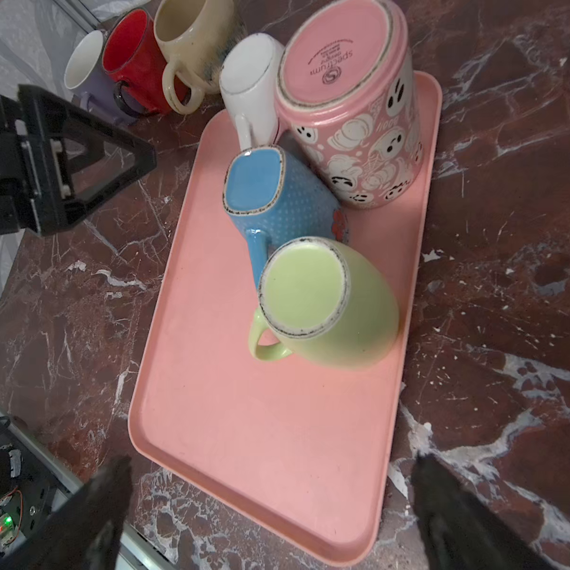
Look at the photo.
Is the beige mug near (x=199, y=28) located left of the jaws in this frame? Yes or no?

Yes.

Tell me if the fingertips are on the left or right side of the tray near (x=278, y=434) as seen in the image.

Left.

How far should the tray near (x=278, y=434) move left/right, up/down and forward/back, in the camera's frame, to reach where the white mug near (x=252, y=60) is? Give it in inches.

Left by 0.8 in / up by 11.3 in / back by 1.1 in.

In the displayed image, does the tray near (x=278, y=434) lie down or up relative to the beige mug near (x=199, y=28)?

Down.

